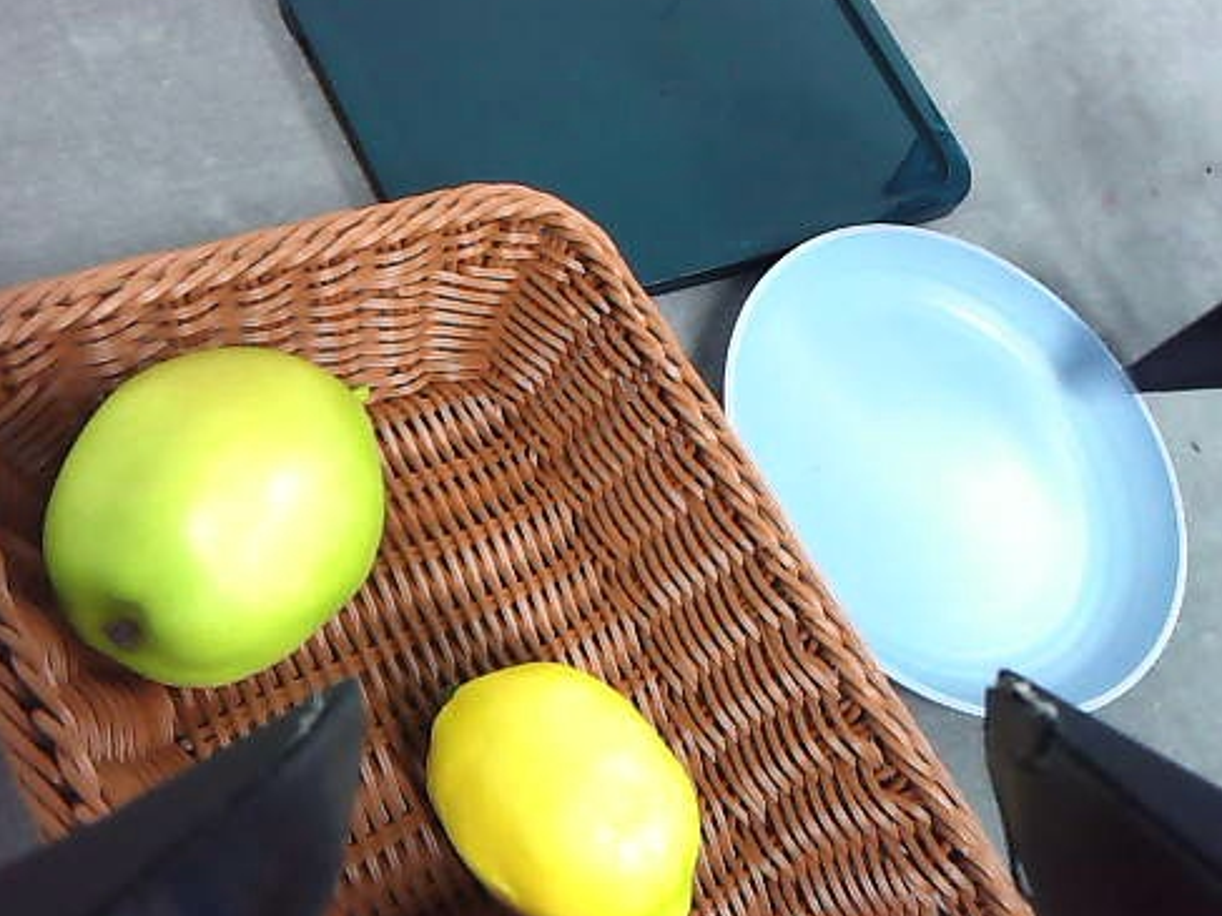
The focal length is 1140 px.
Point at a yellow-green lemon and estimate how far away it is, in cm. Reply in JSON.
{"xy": [560, 801], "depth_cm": 26.6}
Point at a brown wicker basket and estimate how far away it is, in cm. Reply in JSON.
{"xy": [683, 611], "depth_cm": 34.4}
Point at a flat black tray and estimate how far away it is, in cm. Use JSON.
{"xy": [608, 81], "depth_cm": 45.7}
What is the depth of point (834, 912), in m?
0.33
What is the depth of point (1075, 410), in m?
0.48
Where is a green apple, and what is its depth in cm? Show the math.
Pixel: (217, 513)
Edges: (140, 675), (295, 354)
Size in pixels = sqrt((295 - 140)^2 + (675 - 354)^2) = 356 px
Real size ≈ 8.2 cm
Depth = focal length * real size / size in pixels = 1140 * 8.2 / 356 = 26.3 cm
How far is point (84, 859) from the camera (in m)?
0.09
